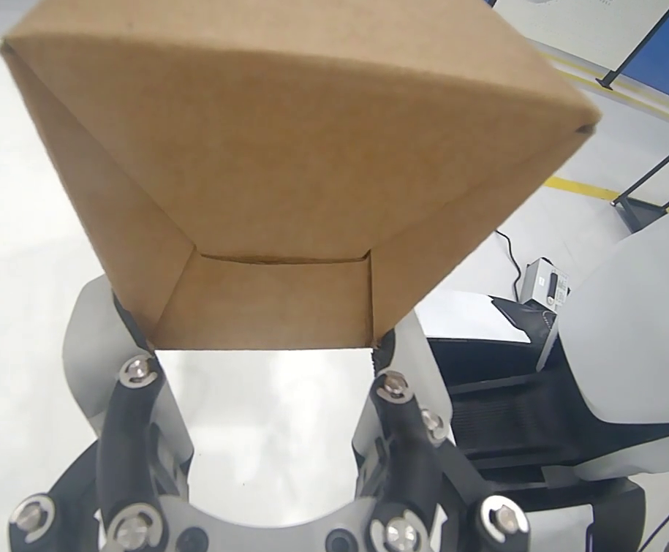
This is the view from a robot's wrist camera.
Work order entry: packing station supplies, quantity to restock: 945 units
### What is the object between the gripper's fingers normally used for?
It is a cardboard box, used for packing, storing or shipping things.

### Which is farther from the spot the photo was taken from, the spot at pixel (42,496) or the spot at pixel (221,479)? Answer in a sentence.
Of the spot at pixel (42,496) and the spot at pixel (221,479), the more remote from the camera is the spot at pixel (221,479).

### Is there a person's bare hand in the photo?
No, there isn't.

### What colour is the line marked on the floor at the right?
Yellow

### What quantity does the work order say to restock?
945 units

